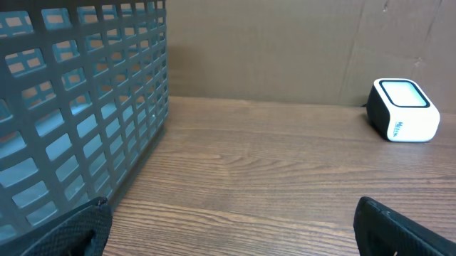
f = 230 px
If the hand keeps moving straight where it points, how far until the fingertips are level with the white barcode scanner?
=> 31.1 centimeters
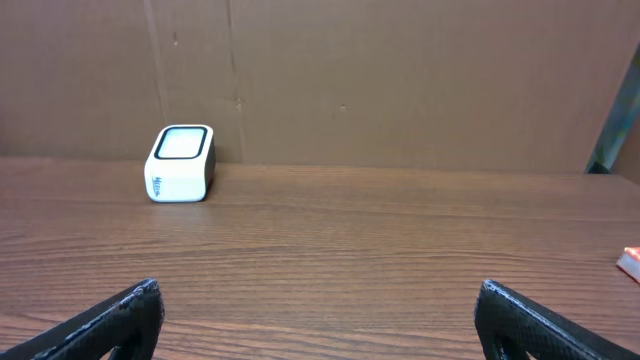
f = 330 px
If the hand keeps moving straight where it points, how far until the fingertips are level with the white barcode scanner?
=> 38.0 centimeters
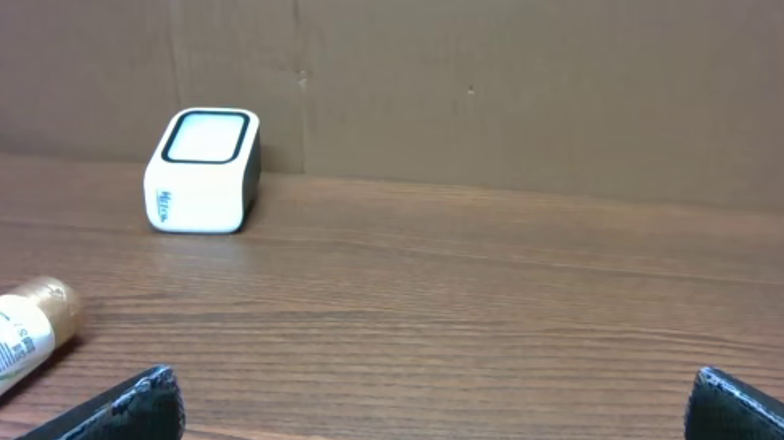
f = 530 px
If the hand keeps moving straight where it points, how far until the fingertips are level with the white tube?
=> 16.5 centimeters
